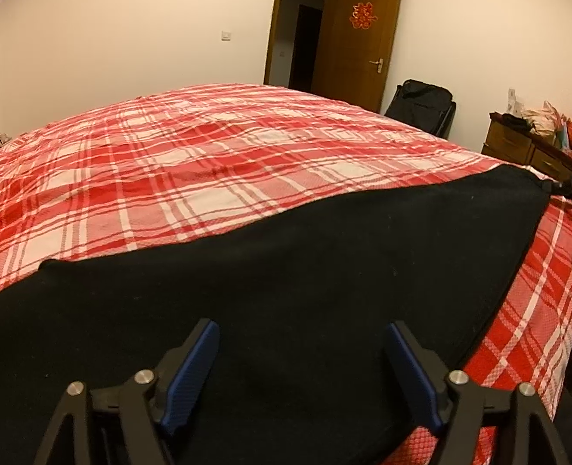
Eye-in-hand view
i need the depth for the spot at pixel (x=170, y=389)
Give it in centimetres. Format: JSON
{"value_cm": 6.2}
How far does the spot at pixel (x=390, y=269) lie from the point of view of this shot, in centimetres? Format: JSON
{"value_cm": 15.4}
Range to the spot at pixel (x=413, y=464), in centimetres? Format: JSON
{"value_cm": 7.2}
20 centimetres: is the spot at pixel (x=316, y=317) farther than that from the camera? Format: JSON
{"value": false}
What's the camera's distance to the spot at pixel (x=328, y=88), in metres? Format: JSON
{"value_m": 2.703}
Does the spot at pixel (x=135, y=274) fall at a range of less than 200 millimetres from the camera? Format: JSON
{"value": true}
